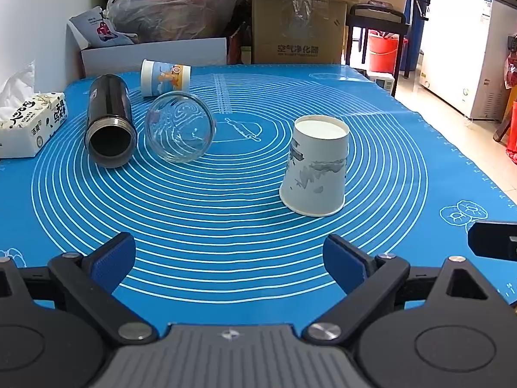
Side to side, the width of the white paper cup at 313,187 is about 2.1 inches.
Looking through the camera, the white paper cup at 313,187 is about 11.2 inches away.
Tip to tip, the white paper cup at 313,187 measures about 3.8 inches.
